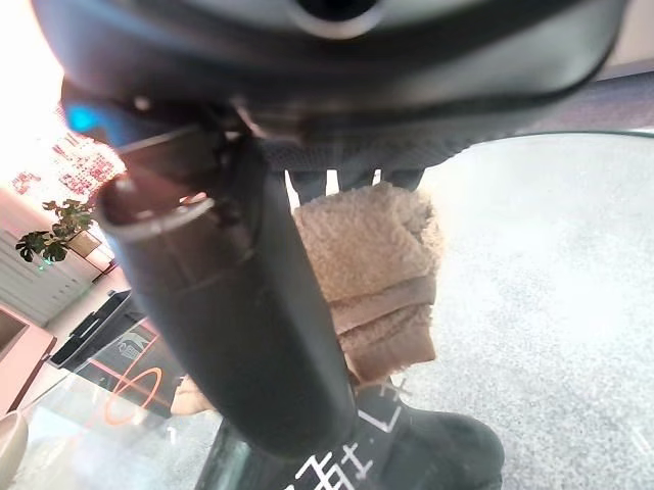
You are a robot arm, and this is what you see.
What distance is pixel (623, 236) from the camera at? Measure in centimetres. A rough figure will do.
52
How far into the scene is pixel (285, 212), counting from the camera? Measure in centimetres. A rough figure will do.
7
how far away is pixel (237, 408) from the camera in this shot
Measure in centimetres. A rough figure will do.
8
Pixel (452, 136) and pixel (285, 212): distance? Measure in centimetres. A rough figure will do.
4
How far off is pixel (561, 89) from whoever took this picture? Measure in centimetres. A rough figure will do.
5
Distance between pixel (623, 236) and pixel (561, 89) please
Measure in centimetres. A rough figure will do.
66
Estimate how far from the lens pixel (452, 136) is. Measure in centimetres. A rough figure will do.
6
